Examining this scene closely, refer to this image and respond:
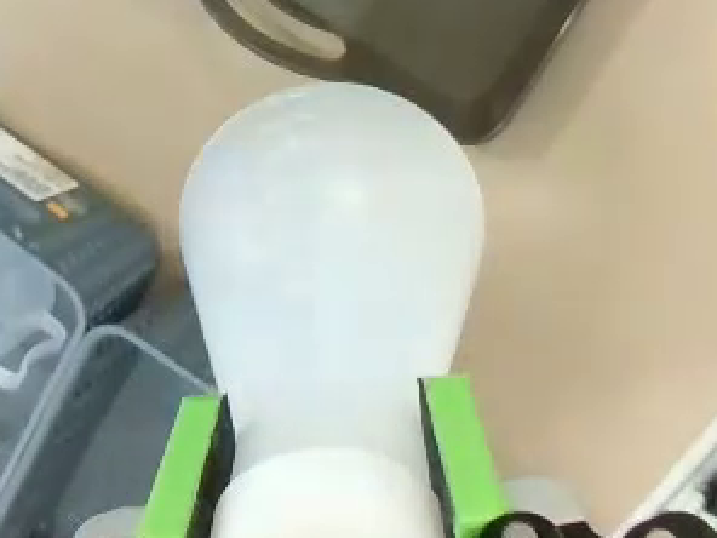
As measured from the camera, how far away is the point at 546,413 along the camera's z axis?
0.563 meters

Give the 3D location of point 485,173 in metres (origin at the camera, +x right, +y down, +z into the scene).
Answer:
(0.077, -0.056, 0.522)

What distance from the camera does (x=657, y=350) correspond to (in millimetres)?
535

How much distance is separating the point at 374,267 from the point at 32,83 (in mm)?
466

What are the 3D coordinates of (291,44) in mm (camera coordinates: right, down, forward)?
(-39, -135, 518)

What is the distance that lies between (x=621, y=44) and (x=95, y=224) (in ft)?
1.113

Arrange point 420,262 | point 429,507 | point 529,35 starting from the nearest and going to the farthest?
point 429,507
point 420,262
point 529,35

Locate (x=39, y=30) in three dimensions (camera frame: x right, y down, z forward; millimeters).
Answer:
(-214, -161, 552)

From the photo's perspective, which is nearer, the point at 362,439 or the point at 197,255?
the point at 362,439

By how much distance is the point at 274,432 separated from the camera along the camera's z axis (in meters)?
0.140

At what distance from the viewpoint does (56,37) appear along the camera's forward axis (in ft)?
1.811

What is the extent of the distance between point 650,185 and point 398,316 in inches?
14.78

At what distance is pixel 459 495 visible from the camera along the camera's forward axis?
0.123 metres

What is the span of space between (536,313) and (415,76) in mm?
164

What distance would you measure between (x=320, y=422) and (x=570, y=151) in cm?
40.1

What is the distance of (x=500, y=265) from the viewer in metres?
0.538

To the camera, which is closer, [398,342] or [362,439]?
[362,439]

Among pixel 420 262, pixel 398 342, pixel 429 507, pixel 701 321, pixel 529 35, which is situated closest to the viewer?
pixel 429 507

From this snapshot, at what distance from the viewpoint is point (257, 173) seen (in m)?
0.200

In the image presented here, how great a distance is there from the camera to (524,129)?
50.9 centimetres

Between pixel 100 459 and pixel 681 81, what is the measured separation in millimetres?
492

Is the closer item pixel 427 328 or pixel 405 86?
pixel 427 328

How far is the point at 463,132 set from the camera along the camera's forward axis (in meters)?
0.491
